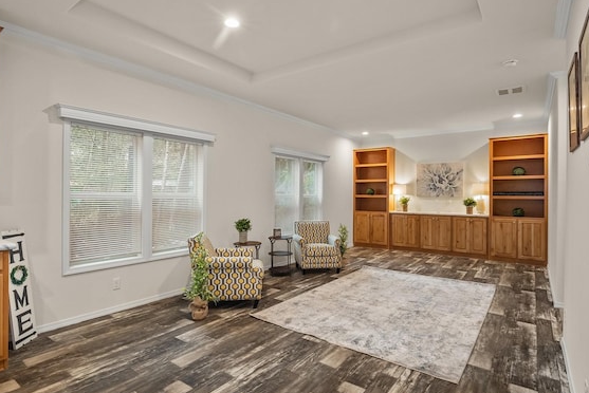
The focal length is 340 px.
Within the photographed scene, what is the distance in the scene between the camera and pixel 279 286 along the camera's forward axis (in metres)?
4.68

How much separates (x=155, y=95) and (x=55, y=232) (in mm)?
1853

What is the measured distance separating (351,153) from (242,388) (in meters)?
6.57

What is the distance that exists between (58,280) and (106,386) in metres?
1.46

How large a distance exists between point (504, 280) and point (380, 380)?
369 cm

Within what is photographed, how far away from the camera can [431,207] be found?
7635mm

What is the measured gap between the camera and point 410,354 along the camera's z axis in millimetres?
2744

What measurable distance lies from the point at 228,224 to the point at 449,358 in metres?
3.27

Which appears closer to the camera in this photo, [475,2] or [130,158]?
[475,2]

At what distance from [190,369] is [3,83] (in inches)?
113

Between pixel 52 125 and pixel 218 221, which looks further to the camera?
pixel 218 221

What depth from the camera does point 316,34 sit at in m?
3.23

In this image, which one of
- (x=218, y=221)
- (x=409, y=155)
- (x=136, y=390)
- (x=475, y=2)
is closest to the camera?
(x=136, y=390)

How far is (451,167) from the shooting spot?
736cm

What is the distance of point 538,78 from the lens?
4.12m

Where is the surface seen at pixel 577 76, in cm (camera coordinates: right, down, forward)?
(170, -72, 202)

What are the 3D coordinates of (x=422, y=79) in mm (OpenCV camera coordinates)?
(1596, -1458, 4196)

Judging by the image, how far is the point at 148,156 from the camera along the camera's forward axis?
13.0ft

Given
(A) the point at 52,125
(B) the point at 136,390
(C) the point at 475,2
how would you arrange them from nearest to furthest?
(B) the point at 136,390 → (C) the point at 475,2 → (A) the point at 52,125

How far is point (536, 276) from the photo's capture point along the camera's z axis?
5293 mm

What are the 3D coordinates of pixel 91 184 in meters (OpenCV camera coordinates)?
(-2.13, -0.13, 3.55)

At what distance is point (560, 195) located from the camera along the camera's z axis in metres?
3.72

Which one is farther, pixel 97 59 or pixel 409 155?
pixel 409 155
